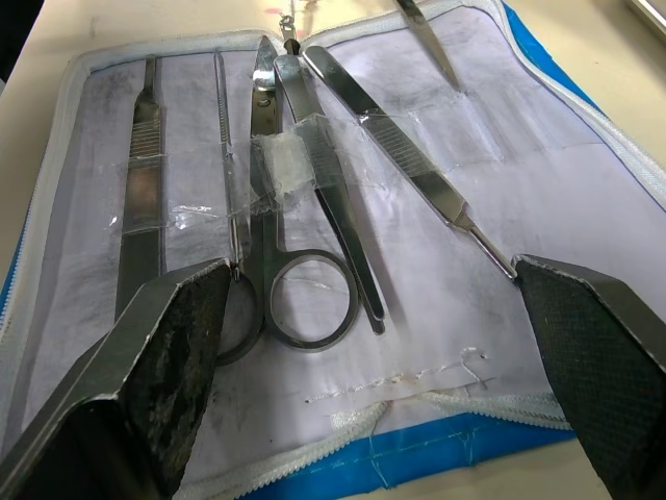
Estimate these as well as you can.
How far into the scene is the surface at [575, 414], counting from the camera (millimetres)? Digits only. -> 74
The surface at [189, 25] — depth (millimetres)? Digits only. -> 173
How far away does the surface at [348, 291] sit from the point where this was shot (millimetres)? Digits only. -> 100
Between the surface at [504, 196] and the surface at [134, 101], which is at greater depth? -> surface at [134, 101]
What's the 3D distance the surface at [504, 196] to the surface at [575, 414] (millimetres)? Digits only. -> 59
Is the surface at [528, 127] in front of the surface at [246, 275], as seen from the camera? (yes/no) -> No.
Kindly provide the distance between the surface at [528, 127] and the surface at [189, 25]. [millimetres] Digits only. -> 142
